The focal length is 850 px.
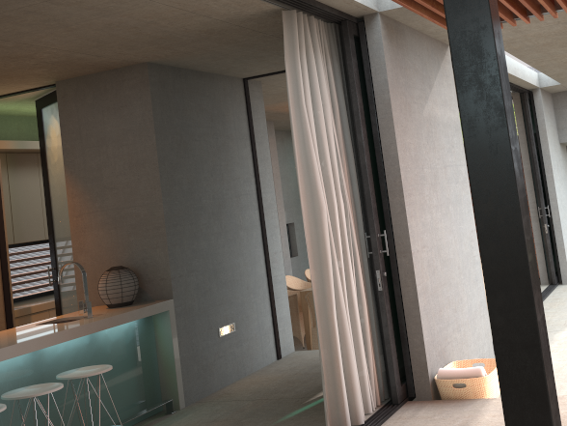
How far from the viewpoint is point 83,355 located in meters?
6.61

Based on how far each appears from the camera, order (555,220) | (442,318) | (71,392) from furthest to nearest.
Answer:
(555,220), (442,318), (71,392)

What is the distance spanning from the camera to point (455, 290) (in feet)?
24.6

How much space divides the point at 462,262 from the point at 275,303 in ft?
7.25

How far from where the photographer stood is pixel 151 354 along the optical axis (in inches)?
290

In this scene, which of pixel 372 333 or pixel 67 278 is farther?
pixel 67 278

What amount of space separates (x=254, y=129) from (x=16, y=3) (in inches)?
168

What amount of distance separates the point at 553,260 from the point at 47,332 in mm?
9832

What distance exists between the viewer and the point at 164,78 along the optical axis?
25.1 ft

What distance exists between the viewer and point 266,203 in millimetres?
9193

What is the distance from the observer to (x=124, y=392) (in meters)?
7.01

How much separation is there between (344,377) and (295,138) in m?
1.69

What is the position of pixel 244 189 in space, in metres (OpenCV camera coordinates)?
(-0.40, -0.24, 8.78)

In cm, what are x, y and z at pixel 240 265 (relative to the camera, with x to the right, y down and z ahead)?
(-42, 50, 855)

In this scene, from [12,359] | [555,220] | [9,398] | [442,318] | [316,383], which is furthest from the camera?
[555,220]

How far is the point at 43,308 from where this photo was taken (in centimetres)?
899

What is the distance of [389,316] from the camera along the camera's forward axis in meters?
6.47

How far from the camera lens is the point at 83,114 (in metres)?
7.74

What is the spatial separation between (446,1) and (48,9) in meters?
3.66

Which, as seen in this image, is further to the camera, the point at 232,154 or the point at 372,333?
the point at 232,154

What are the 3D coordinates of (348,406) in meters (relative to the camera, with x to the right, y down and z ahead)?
(0.45, 1.32, 6.05)

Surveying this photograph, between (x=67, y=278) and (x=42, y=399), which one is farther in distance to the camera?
(x=67, y=278)

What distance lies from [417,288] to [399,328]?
1.13 feet
